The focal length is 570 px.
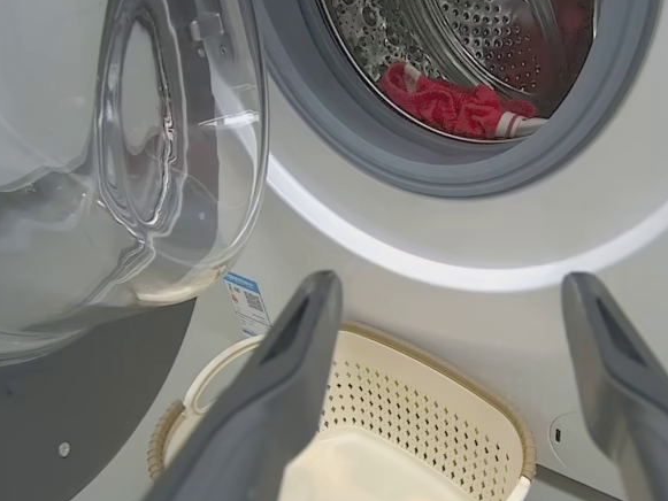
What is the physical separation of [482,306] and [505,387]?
0.286 feet

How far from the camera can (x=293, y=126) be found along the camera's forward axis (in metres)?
0.473

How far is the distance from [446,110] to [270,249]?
0.215 meters

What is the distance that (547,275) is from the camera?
381 mm

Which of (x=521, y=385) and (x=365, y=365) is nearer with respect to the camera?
(x=521, y=385)

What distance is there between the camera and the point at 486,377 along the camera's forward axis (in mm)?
471

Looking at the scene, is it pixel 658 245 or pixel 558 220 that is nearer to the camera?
pixel 658 245

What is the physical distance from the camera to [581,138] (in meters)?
0.320

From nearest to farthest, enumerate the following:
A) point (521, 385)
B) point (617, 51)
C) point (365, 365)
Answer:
point (617, 51) < point (521, 385) < point (365, 365)

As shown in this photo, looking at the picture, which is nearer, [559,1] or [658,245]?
[658,245]

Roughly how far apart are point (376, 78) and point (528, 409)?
316 mm

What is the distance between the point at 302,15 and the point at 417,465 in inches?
16.35

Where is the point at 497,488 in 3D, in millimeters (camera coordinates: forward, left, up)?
(463, -136, -200)

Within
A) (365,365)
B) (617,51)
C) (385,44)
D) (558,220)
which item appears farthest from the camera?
(385,44)

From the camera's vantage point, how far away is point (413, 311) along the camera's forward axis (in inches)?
19.03

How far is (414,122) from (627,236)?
220 millimetres

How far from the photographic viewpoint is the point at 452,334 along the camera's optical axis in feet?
1.536

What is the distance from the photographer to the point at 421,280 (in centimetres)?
45.5

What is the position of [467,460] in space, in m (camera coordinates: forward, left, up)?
(0.493, -0.117, -0.185)

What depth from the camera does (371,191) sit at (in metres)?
0.460

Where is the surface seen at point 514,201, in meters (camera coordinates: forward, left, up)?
(0.379, -0.125, 0.034)

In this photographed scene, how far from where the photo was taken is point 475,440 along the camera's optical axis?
47.1 centimetres

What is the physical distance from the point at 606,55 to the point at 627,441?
10.74 inches
